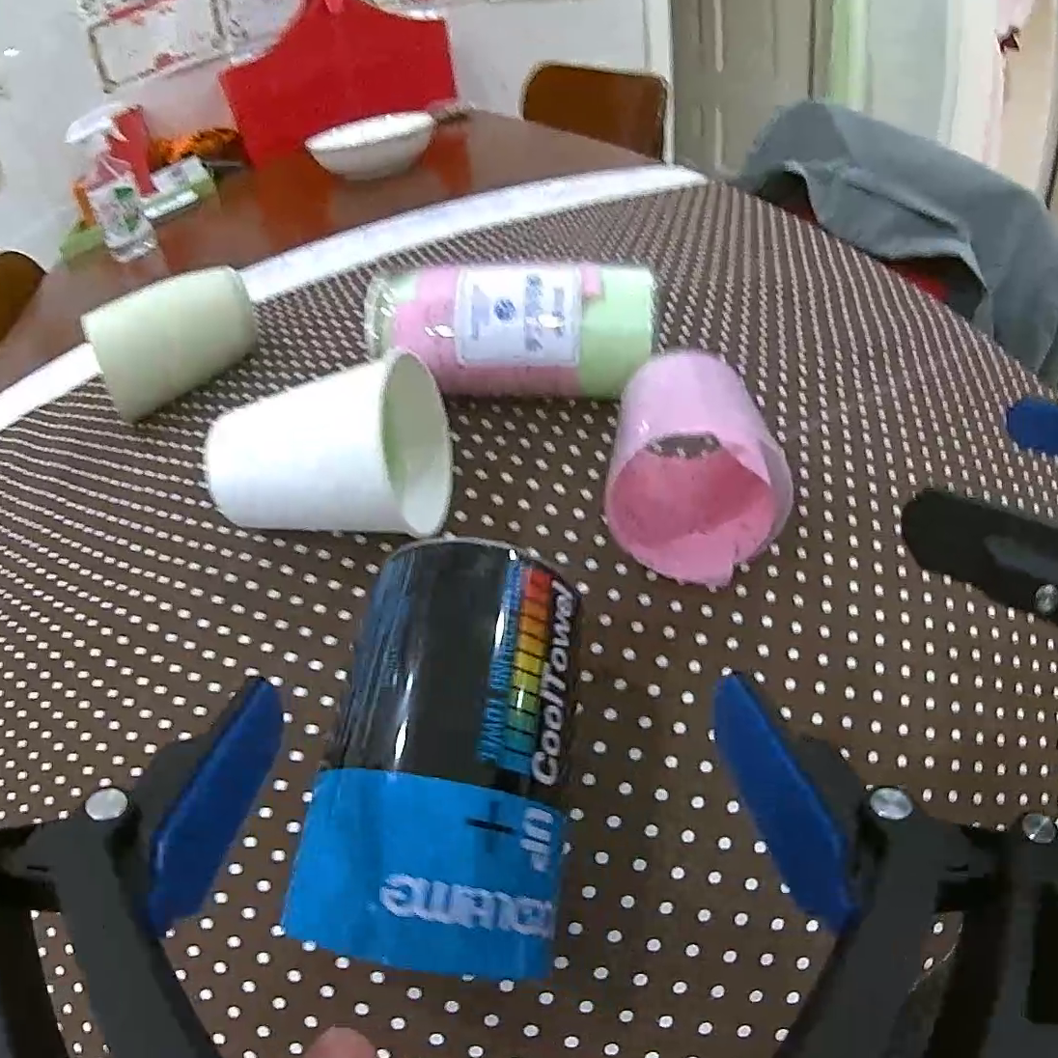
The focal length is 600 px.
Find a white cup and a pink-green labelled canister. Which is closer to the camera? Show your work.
White cup: pixel (324, 462), depth ≈ 20.8 cm
Pink-green labelled canister: pixel (517, 326), depth ≈ 25.4 cm
Compare the depths: 20.8 < 25.4
Answer: white cup
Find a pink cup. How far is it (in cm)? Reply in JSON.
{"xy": [693, 473], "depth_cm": 24.1}
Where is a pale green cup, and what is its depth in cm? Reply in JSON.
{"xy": [170, 343], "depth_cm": 31.0}
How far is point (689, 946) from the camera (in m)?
0.133
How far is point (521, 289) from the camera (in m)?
0.253
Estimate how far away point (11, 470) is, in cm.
33.2
